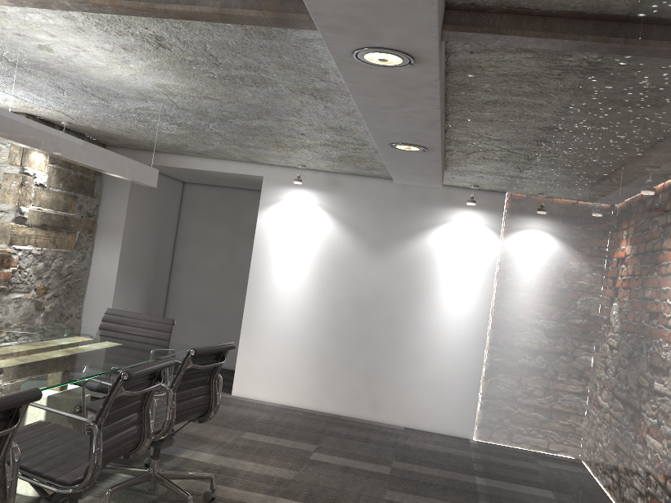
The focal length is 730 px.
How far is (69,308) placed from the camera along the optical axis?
21.7 feet

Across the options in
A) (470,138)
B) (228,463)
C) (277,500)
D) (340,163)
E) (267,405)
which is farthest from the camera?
(267,405)

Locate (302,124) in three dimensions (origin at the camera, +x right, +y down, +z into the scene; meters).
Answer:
(-0.21, -0.79, 4.50)

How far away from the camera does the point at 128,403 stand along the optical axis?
280 centimetres

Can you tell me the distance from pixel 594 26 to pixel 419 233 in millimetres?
4299

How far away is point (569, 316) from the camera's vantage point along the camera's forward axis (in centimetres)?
246

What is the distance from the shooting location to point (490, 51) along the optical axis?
263 centimetres

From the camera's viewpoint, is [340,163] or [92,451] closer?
[92,451]

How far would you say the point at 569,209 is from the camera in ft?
9.00

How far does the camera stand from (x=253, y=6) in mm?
2338

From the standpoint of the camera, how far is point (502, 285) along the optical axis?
5461 mm

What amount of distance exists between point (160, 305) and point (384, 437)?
131 inches

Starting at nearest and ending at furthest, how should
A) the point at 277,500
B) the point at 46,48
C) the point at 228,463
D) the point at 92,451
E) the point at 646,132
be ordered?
1. the point at 646,132
2. the point at 92,451
3. the point at 46,48
4. the point at 277,500
5. the point at 228,463

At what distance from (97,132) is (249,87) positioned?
294 cm

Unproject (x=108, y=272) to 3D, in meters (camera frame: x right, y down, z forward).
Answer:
(-2.17, 0.20, 6.86)

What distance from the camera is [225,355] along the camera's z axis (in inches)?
149

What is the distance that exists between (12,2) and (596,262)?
2.12m

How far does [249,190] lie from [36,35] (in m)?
4.91

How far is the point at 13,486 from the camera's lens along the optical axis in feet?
6.93

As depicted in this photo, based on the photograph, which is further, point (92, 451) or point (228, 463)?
point (228, 463)

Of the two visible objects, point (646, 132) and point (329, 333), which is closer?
point (646, 132)

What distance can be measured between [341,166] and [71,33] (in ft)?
10.8

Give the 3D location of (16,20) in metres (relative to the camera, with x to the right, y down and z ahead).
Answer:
(-1.36, -0.98, 3.03)
